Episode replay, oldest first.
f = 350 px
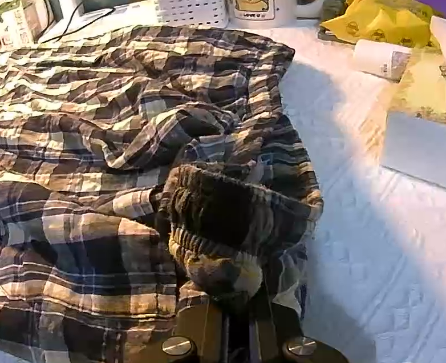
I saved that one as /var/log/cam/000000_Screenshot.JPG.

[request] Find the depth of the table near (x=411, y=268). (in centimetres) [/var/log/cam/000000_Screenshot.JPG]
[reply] about 16.6 cm
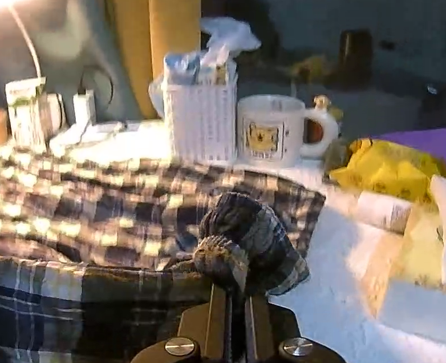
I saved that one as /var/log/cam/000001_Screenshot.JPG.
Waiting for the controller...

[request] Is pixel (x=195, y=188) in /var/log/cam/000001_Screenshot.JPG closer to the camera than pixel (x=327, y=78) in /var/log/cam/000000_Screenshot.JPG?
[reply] no
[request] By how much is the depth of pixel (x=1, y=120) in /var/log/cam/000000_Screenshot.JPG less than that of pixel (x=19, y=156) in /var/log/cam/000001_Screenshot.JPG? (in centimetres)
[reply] 19.0 cm
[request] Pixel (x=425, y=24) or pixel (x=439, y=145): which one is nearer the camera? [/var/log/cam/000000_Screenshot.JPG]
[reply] pixel (x=439, y=145)
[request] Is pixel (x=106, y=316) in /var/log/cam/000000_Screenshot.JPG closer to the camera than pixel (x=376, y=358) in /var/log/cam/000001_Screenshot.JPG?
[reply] yes
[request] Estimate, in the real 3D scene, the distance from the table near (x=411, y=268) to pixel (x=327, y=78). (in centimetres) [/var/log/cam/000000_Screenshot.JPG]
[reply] about 20.7 cm
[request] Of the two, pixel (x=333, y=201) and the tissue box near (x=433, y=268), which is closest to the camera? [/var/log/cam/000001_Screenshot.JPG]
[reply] the tissue box near (x=433, y=268)
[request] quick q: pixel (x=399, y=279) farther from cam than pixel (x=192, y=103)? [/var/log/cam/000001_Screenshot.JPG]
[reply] no
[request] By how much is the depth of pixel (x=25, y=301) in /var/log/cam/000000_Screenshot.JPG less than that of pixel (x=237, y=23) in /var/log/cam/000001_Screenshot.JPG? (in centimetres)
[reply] 35.8 cm
